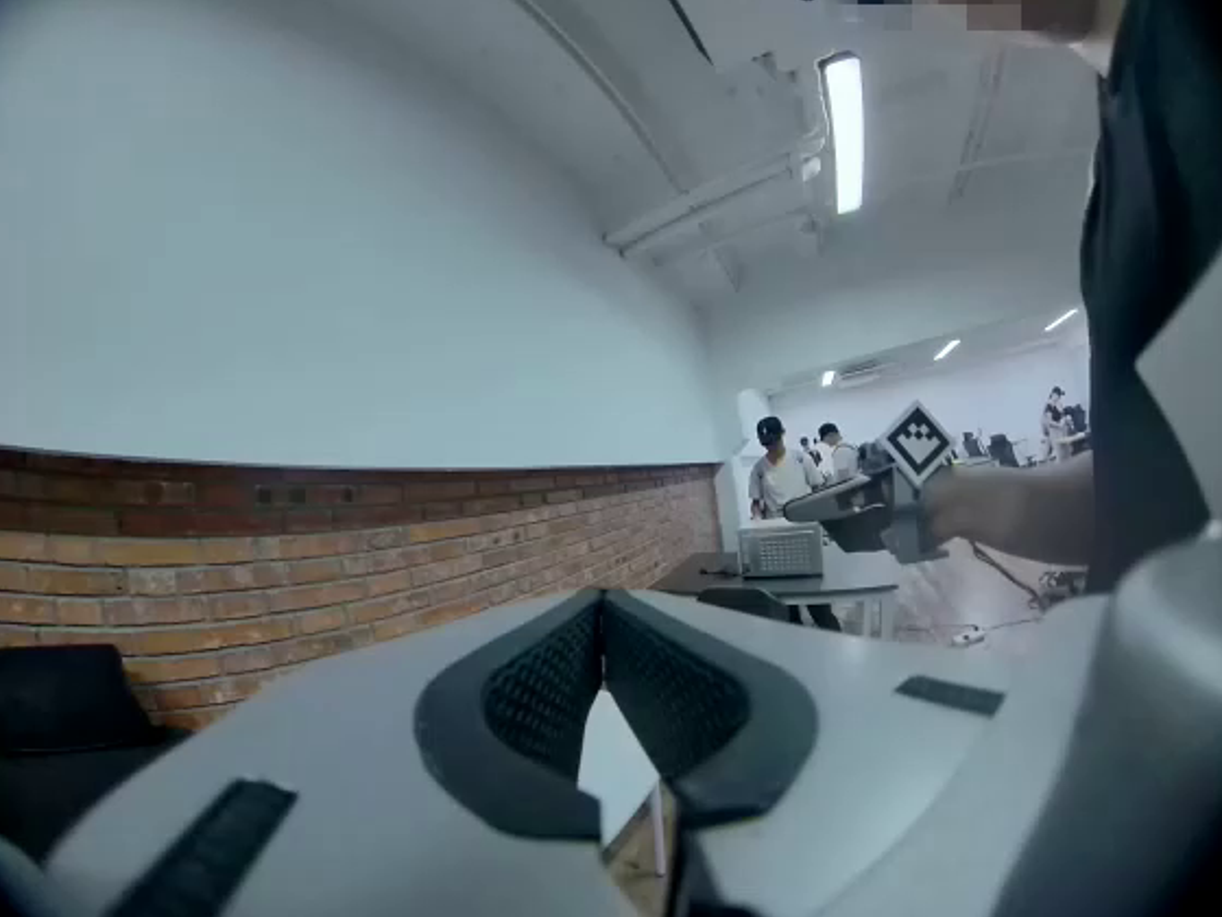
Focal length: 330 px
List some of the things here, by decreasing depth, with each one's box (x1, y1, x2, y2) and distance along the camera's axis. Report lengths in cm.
black office chair: [696, 587, 840, 633], 127.0 cm
white table: [655, 544, 899, 640], 115.5 cm

